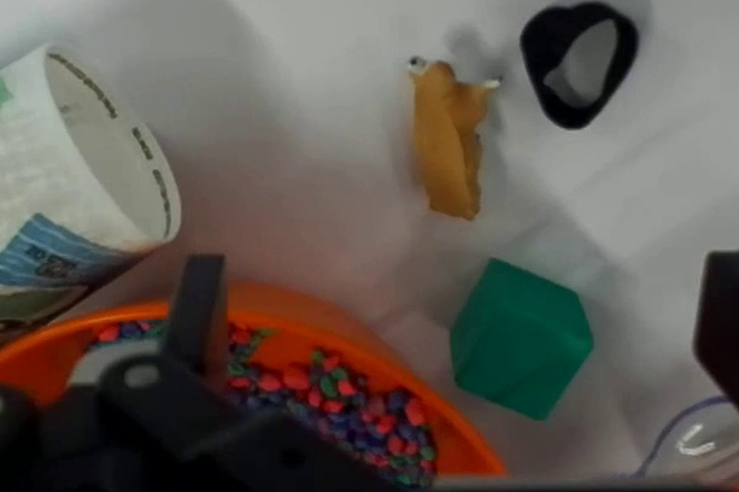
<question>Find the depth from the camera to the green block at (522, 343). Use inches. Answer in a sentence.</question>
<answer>Measured from the camera, the green block at (522, 343) is 9.7 in away.</answer>
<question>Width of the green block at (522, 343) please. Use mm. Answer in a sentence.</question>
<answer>Side to side, the width of the green block at (522, 343) is about 36 mm.</answer>
